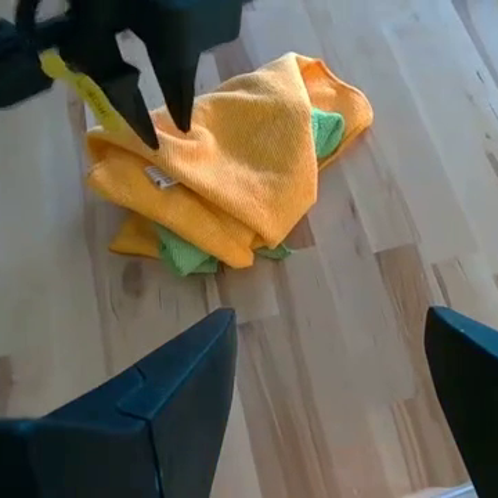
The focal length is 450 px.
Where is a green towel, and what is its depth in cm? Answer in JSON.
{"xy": [186, 260], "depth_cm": 33.4}
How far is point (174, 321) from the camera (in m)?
0.354
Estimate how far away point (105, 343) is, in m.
0.346
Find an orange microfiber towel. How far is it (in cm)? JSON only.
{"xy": [241, 163], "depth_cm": 35.3}
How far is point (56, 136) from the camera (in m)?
0.415
